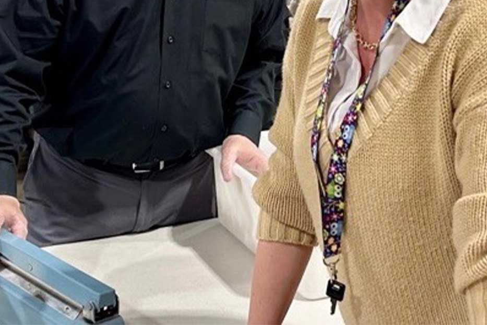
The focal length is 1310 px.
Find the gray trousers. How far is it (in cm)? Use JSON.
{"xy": [110, 197], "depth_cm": 251.5}
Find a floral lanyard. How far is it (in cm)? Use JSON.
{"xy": [351, 123], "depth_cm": 174.7}
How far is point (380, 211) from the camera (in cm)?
173.1
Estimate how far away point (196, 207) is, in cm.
259.9
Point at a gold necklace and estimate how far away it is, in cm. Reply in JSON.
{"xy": [354, 24], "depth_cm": 186.0}
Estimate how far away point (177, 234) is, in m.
2.481
